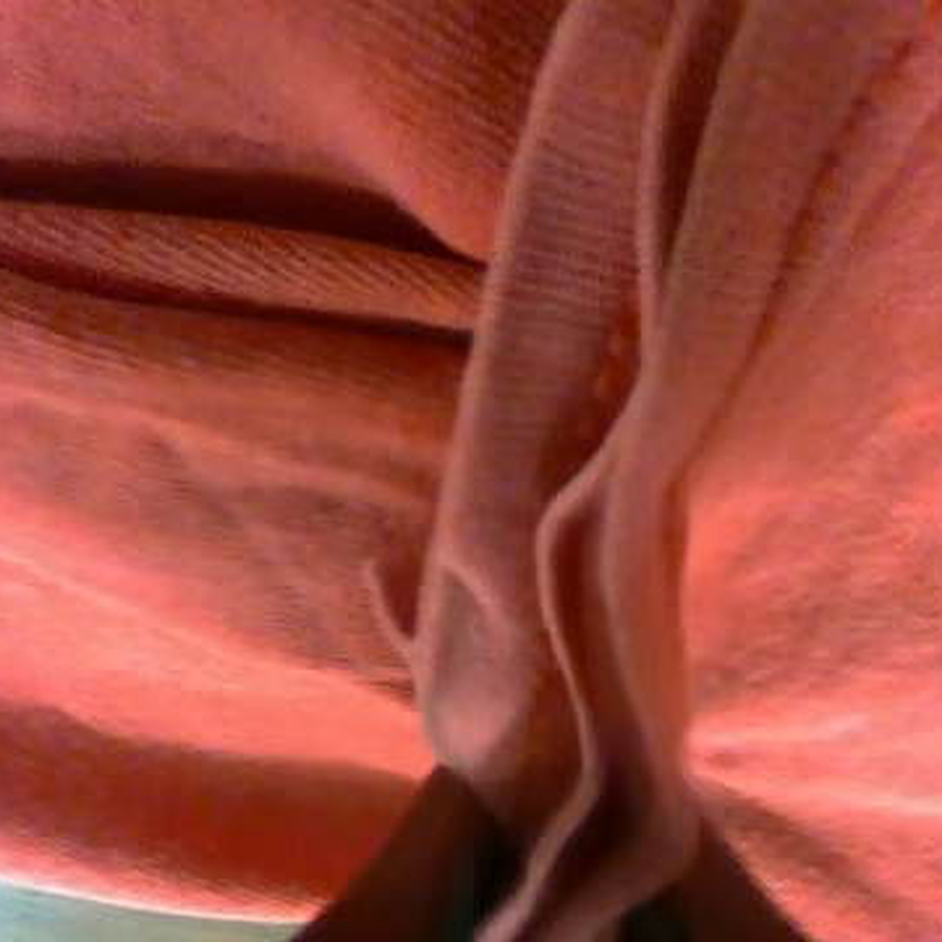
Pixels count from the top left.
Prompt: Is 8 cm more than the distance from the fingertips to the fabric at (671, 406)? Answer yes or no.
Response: Yes

